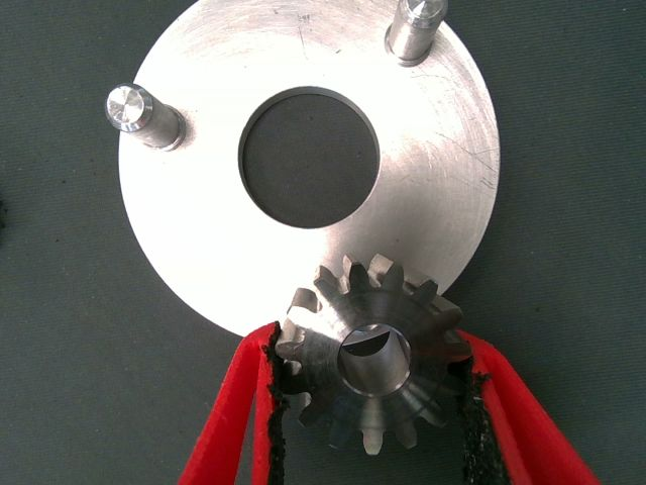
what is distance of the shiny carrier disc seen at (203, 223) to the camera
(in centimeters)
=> Somewhere near 13.9 centimeters.
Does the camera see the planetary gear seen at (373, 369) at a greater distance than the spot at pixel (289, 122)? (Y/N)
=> N.
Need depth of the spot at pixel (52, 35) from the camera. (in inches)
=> I'd estimate 5.6 inches.
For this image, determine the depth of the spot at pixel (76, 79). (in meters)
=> About 0.143 meters from the camera.
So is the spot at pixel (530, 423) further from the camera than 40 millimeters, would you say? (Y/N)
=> Y.
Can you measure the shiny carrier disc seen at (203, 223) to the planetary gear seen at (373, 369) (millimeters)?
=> They're about 83 millimeters apart.
